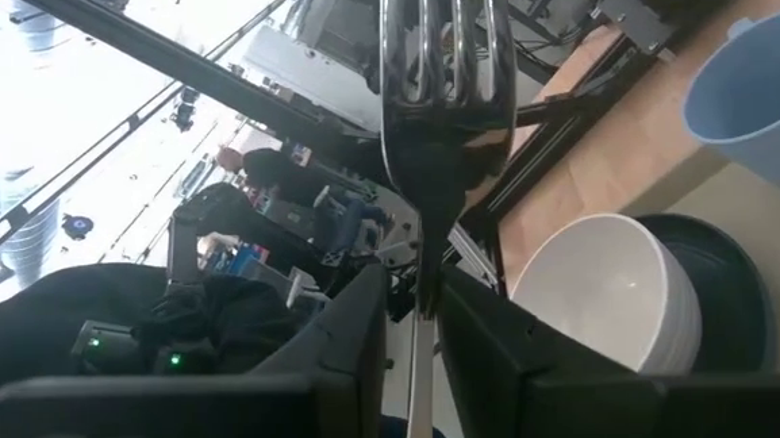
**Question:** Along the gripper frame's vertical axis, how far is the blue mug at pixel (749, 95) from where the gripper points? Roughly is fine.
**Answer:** For the arm to point straight at the blue mug at pixel (749, 95), its up/down shift in the gripper's own frame is 0.03 metres up.

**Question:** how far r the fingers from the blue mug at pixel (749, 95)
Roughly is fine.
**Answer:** The distance separating the blue mug at pixel (749, 95) from the fingertips is 0.31 metres.

